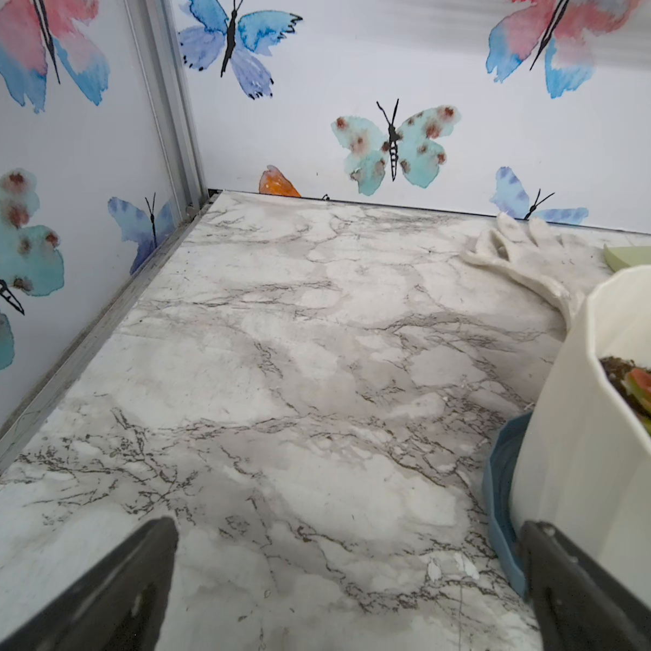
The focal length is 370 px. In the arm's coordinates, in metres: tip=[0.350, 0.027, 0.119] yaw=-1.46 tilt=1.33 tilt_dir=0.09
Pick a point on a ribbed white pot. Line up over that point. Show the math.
Ribbed white pot: at (597, 482)
Spot straight below the gripper: (335, 643)
Offset right in the picture ~ 0.083 m
Offset up in the picture ~ 0.022 m
Picture right, in the arm's axes = (cos(yaw), sin(yaw)) = (cos(-1.46), sin(-1.46)) = (0.111, -0.994)
Picture up, in the arm's axes = (-sin(yaw), cos(yaw)) = (0.994, 0.111)
Move = offset right * picture right + offset up * picture up = 0.083 * (0.111, -0.994) + 0.022 * (0.994, 0.111) = (0.031, -0.080) m
New position = tip + move = (0.350, 0.027) + (0.031, -0.080) = (0.381, -0.053) m
Distance to move = sqrt(0.031**2 + (-0.080)**2) = 0.086 m
Lined up to begin with (within 0.02 m)? 0.086 >= 0.02, so no
